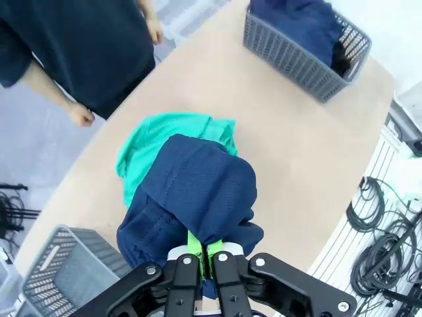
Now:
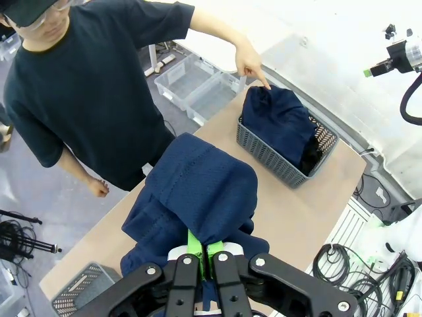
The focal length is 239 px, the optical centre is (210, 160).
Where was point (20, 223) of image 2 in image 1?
[6, 194]
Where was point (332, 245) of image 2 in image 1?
[366, 178]
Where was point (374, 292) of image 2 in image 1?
[409, 237]
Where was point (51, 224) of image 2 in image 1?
[37, 187]
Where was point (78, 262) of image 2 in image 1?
[50, 227]
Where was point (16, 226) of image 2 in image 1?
[3, 197]
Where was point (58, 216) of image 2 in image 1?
[43, 176]
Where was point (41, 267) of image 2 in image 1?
hidden
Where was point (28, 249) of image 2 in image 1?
[18, 221]
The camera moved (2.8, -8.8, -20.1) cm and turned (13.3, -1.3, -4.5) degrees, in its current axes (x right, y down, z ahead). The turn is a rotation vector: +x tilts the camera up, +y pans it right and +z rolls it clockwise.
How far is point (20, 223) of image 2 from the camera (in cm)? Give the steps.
In image 1: (6, 194)
Lens distortion: too large to triangulate
Estimated depth ≈ 147.8 cm
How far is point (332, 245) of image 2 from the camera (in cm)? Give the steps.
In image 1: (366, 178)
Lens distortion: too large to triangulate
Estimated depth ≈ 82.2 cm
